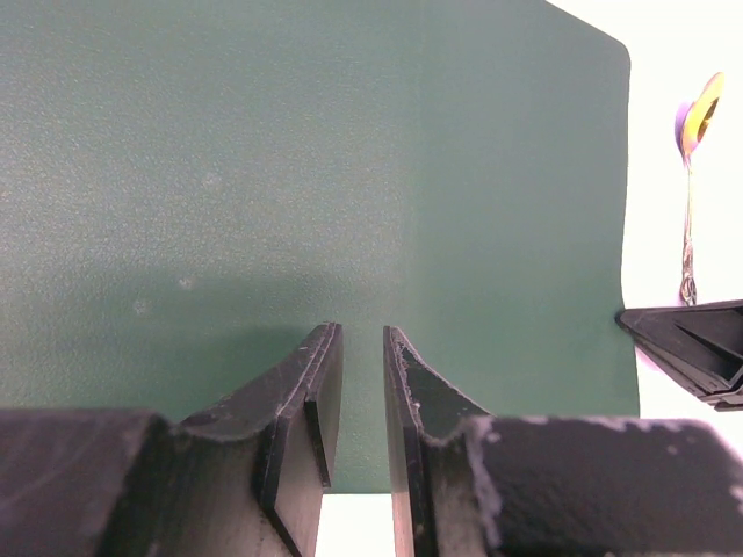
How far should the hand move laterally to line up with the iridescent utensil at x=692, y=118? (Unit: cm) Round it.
It's 27 centimeters to the right.
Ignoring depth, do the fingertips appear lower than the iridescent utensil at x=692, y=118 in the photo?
Yes.
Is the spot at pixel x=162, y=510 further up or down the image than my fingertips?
The spot at pixel x=162, y=510 is further down in the image.
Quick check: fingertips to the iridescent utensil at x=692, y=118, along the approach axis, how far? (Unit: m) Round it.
0.27 meters more.
